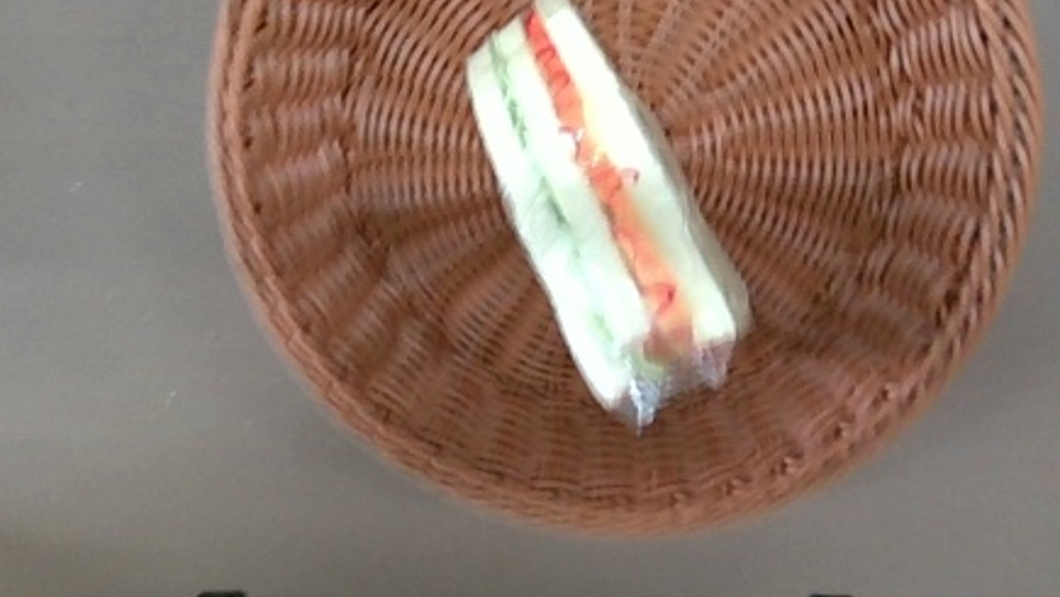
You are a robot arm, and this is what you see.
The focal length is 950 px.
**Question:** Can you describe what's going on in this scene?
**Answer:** A wrapped sandwich with red and green fillings between pale layers lies in a round, brown woven basket. The basket rests on a plain greyish surface, and its top edge is cut off by the frame. Two small dark shapes peek in at the bottom edge, probably the tips of the gripper.

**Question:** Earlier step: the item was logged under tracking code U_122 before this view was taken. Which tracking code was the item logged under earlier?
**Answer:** The item was logged under tracking code U_122.

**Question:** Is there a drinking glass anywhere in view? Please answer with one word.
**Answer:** No

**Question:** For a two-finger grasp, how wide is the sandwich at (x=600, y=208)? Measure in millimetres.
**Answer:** roughly 54mm

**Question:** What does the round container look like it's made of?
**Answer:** It seems to be made of woven brown wicker or a similar wicker-style material.

